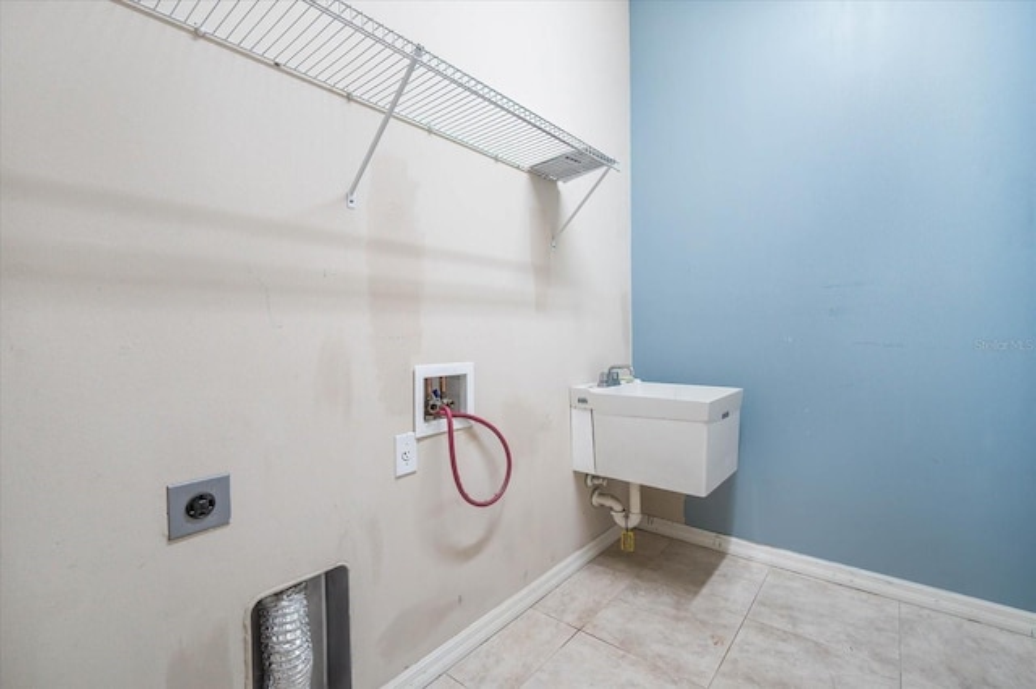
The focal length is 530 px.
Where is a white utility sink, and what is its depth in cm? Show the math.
Location: (656, 434)
Edges: (572, 426), (737, 440)
Size in pixels = sqrt((737 - 572)^2 + (440 - 426)^2) = 166 px
Actual size ≈ 55.1 cm
Depth = focal length * actual size / size in pixels = 530 * 55.1 / 166 = 175.9 cm
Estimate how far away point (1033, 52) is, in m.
1.537
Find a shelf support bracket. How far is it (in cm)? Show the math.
Location: (384, 125)
Edges: (347, 204), (420, 46)
Size in pixels = sqrt((420 - 347)^2 + (204 - 46)^2) = 174 px
Actual size ≈ 40.8 cm
Depth = focal length * actual size / size in pixels = 530 * 40.8 / 174 = 124.3 cm
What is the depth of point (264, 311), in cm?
111.2
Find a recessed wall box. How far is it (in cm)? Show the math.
Location: (442, 395)
Edges: (418, 437), (460, 363)
Size in pixels = sqrt((460 - 418)^2 + (437 - 363)^2) = 85 px
Actual size ≈ 23.2 cm
Depth = focal length * actual size / size in pixels = 530 * 23.2 / 85 = 144.7 cm
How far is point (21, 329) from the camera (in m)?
0.876
